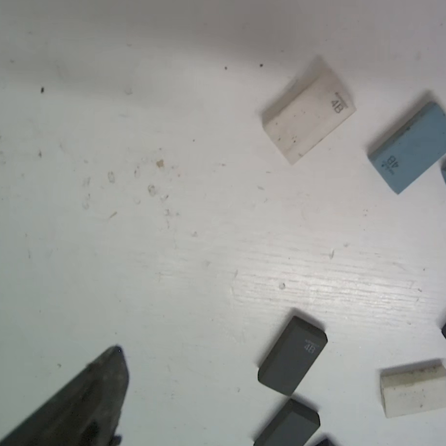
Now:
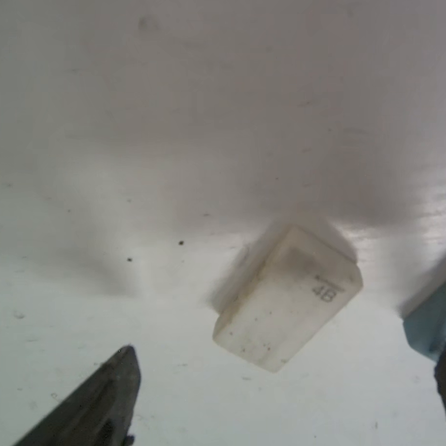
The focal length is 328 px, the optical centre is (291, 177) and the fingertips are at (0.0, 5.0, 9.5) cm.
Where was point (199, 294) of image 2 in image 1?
[256, 107]
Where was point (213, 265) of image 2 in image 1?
[272, 88]
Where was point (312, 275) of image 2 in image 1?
[333, 91]
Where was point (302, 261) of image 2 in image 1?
[331, 83]
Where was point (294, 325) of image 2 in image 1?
[314, 126]
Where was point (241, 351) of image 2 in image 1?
[277, 140]
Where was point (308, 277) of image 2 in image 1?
[331, 92]
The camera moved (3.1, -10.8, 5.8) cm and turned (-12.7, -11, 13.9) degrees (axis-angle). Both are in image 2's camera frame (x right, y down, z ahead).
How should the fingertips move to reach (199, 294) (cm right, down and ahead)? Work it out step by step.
In image 1: (256, 107)
Lens distortion: small
With the camera's turn undone = (256, 107) rotated by (12.7, 11, -13.9) degrees = (292, 31)
Parallax in y = 31 - 294 = -263 px
Pixels from centre = 31 - 177 = -146 px
Depth = (focal length · move down - pixels from centre · move ahead) / parallax = (328 · (-10.8) - (-146) · 5.8) / (-263) = (-3542.4 - (-846.8)) / (-263) = -2695.6 / (-263) = 10.2 cm
Right of the camera ≈ -2.9 cm
Down from the camera ≈ 3.4 cm
From the fingertips = (right, down, depth) - fingertips = (-2.9, 3.4, 10.2) - (0.0, 5.0, 9.5) = (-2.9, -1.6, 0.7) cm
Is that point where the fingertips would close? maybe
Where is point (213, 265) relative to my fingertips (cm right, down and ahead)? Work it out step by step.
In image 1: (272, 88)
Lens distortion: small
With the camera's turn undone = (272, 88) rotated by (12.7, 11, -13.9) degrees = (304, 4)
Parallax in y = 4 - 265 = -261 px
Pixels from centre = 4 - 177 = -173 px
Depth = (focal length · move down - pixels from centre · move ahead) / parallax = (328 · (-10.8) - (-173) · 5.8) / (-261) = (-3542.4 - (-1003.4)) / (-261) = -2539 / (-261) = 9.7 cm
Right of the camera ≈ -2.3 cm
Down from the camera ≈ 2.4 cm
From the fingertips = (right, down, depth) - fingertips = (-2.3, 2.4, 9.7) - (0.0, 5.0, 9.5) = (-2.3, -2.6, 0.2) cm
Is that point where the fingertips would close? no
